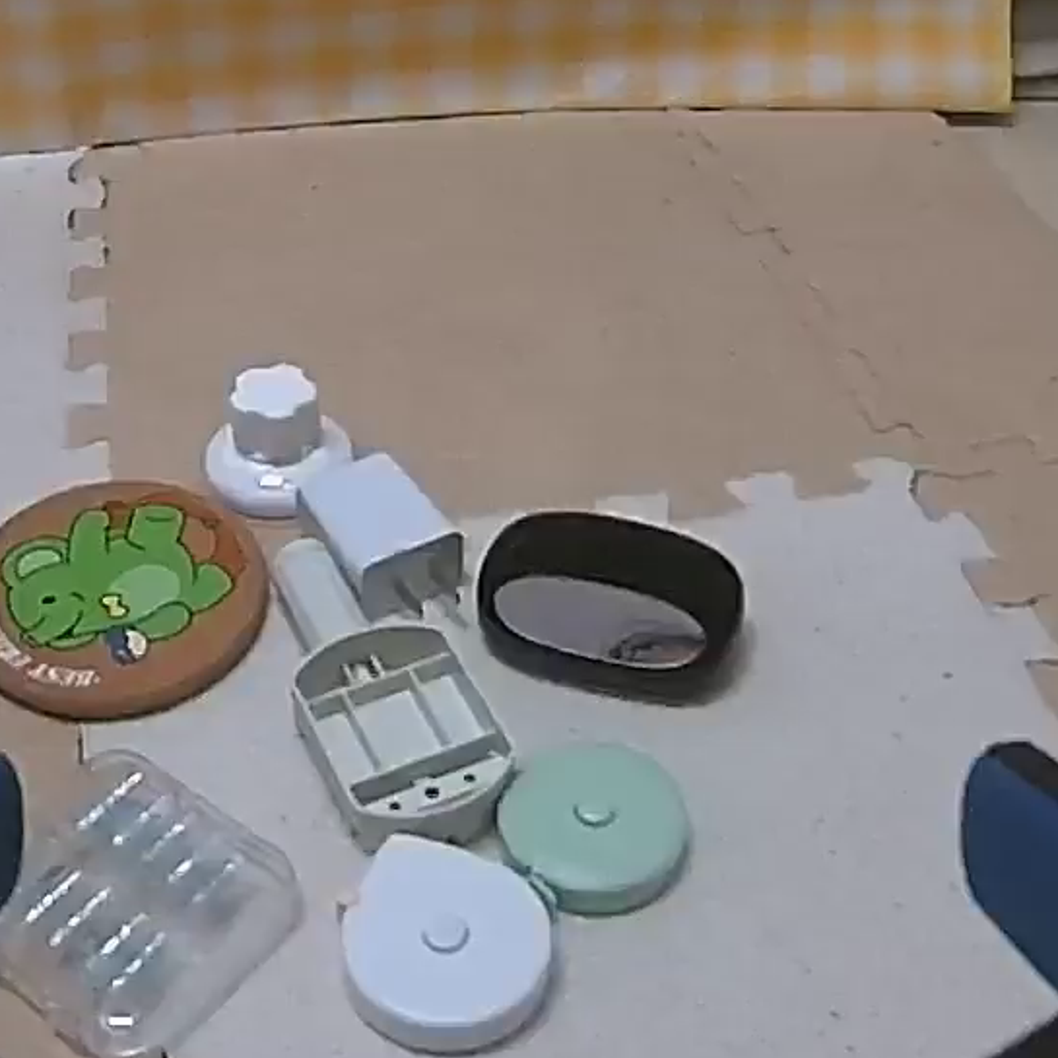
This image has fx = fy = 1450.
<question>Printing this photo line by line beginning at the top, would the white charger start printing later than the green tape measure located at (595, 827)?</question>
<answer>No</answer>
<question>If the camera were centred on the white tape measure located at (449, 944) and should pan to centre the white knob, which pan direction would be an error, left or right?</question>
<answer>Right</answer>
